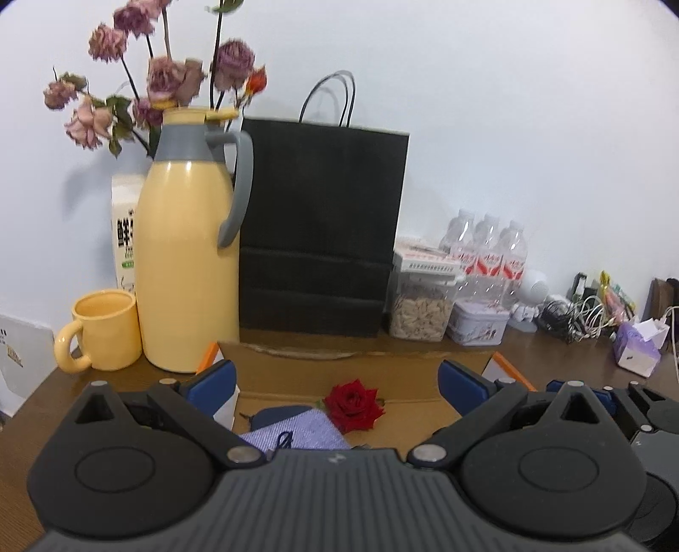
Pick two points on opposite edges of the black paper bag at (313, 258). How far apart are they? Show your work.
True size ≈ 32.5 cm
Edge pixels: (307, 333), (326, 124)
Size in pixels = √((326 - 307)² + (333 - 124)²) = 210 px
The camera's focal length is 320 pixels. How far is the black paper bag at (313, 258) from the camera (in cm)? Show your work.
Distance from the camera = focal length × true size / size in pixels = 320 × 32.5 / 210 = 49.5 cm
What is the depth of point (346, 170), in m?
0.442
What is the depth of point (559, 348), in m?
0.535
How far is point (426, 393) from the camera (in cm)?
35.9
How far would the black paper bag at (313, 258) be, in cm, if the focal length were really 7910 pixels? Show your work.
Distance from the camera = focal length × true size / size in pixels = 7910 × 32.5 / 210 = 1224.2 cm
